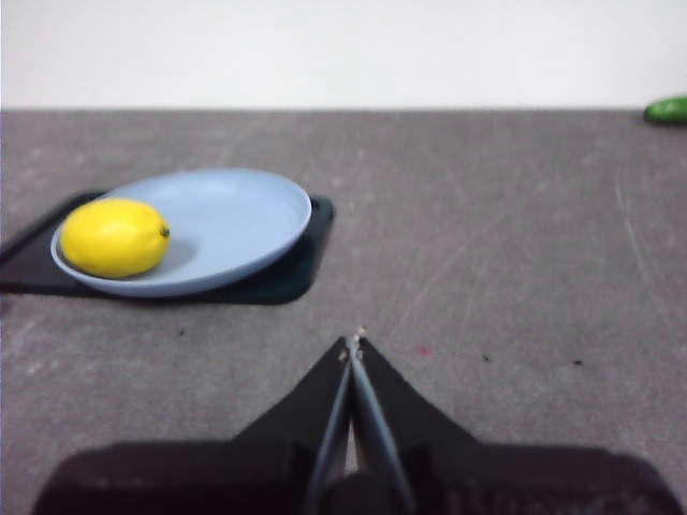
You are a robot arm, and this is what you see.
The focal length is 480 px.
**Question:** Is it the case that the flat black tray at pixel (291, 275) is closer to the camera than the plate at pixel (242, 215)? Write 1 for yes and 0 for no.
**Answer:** 1

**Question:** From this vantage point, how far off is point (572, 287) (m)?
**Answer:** Roughly 0.354 m

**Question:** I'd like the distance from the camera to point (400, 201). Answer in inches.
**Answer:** Roughly 19.1 in

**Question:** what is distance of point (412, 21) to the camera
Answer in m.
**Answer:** Roughly 0.693 m

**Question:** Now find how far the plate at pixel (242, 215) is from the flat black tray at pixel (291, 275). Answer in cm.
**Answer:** Roughly 10.5 cm

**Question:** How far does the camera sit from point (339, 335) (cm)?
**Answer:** Roughly 32.0 cm

